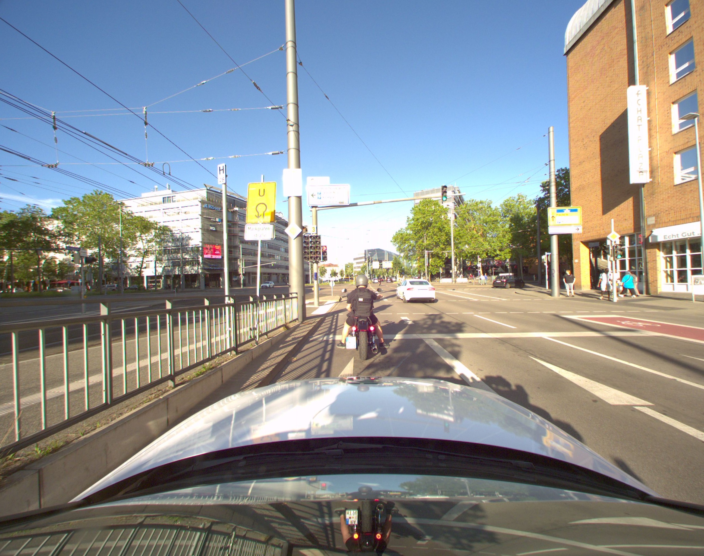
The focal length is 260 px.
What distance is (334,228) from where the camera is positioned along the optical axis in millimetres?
21374

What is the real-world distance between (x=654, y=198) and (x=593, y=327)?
14.5 meters

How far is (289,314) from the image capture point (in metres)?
7.18

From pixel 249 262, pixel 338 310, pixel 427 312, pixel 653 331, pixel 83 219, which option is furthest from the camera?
pixel 249 262

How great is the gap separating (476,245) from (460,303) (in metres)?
49.0

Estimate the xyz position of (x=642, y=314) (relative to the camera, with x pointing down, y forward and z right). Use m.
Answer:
(1.43, 9.92, 10.76)

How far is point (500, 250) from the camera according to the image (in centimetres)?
5863

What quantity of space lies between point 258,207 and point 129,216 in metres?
67.3

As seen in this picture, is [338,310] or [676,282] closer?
[338,310]

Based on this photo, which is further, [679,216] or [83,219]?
[83,219]

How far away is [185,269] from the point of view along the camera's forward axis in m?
65.8

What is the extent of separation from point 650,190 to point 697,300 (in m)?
7.08

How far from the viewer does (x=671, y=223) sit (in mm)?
14692

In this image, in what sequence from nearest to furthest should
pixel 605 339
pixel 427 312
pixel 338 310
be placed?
pixel 605 339, pixel 427 312, pixel 338 310

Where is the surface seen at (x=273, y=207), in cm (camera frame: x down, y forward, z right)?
(-142, 548, -173)

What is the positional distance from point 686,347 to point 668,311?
7784mm

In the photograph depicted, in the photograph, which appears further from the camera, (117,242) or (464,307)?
(117,242)

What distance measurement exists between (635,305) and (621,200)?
30.3 feet

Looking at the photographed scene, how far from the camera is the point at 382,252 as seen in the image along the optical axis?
43310mm

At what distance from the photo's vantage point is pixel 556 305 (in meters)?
13.3

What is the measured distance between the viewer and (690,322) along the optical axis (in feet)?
27.0

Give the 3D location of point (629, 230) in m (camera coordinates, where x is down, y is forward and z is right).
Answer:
(-2.98, 17.09, 17.68)

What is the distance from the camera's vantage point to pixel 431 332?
283 inches
